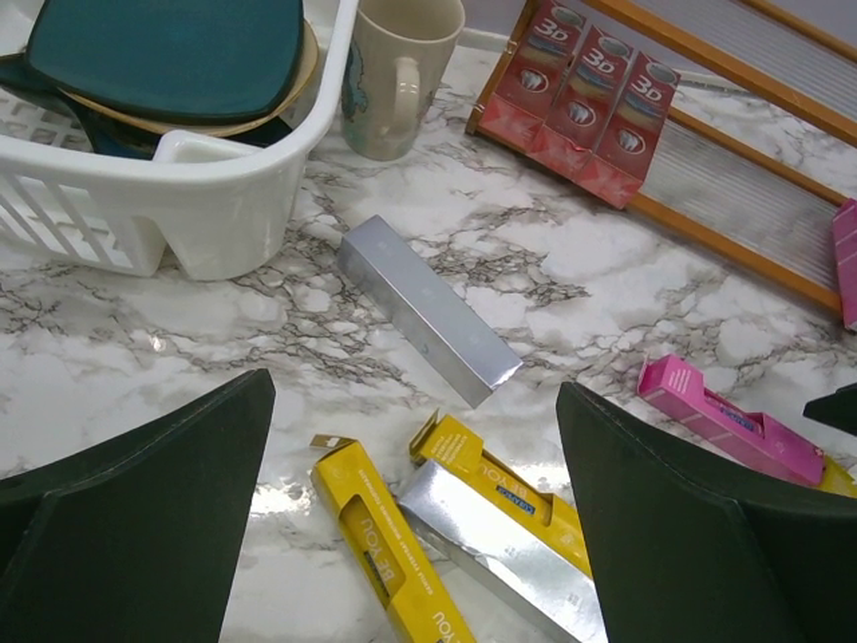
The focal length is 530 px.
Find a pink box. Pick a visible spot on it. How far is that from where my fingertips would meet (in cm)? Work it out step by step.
Where the fingertips would meet: at (409, 394), depth ≈ 14.9 cm
Pink box: at (754, 438), depth ≈ 44.0 cm
Forward = object depth - fingertip depth = 44.0 - 14.9 = 29.1 cm
Right of the fingertips ≈ 28.0 cm
Down from the fingertips ≈ 7.5 cm
Total distance = √(forward² + right² + down²) = √(29.1² + 28.0² + 7.5²) = 41.1 cm
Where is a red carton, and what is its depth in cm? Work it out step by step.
Position in the image: (613, 173)
Edge pixels: (610, 120), (657, 143)
Apparent size = √((657 - 610)² + (143 - 120)²) = 52 px
True size ≈ 5.3 cm
Depth = focal length · true size / apparent size = 530 · 5.3 / 52 = 54.0 cm
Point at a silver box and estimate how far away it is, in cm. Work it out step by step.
Position in the image: (450, 335)
Edge pixels: (349, 233), (498, 385)
Apparent size = √((498 - 349)² + (385 - 233)²) = 213 px
True size ≈ 16.5 cm
Depth = focal length · true size / apparent size = 530 · 16.5 / 213 = 41.1 cm
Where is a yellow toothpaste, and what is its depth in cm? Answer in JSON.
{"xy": [423, 615], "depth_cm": 31.8}
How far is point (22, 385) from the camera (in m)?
0.349
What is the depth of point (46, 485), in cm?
7.7
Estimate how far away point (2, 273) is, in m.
0.376
